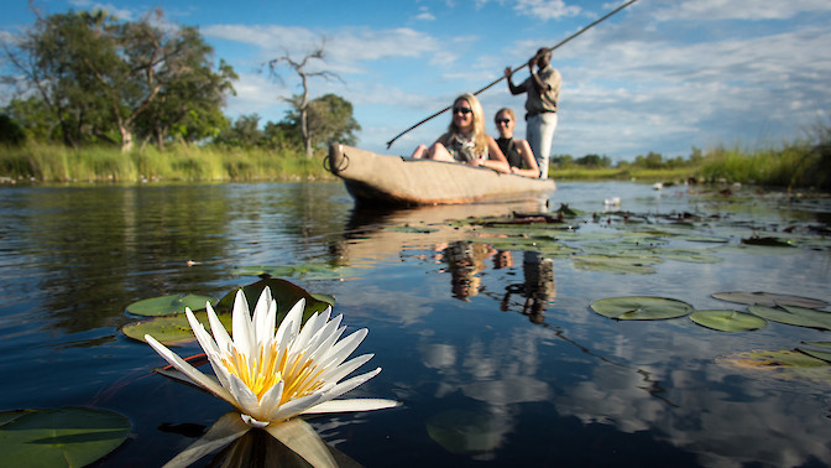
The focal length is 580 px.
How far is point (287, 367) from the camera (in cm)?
31.1
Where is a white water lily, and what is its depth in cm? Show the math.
Pixel: (278, 362)
Edge pixels: (145, 337), (395, 401)
Span in pixels = √((395 − 145)² + (401 − 337)²) = 258 px
Real span ≈ 14.0 cm
Distance from the camera = focal length × real span ÷ span in pixels = 580 × 14.0 ÷ 258 = 31.5 cm
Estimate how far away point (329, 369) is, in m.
0.32
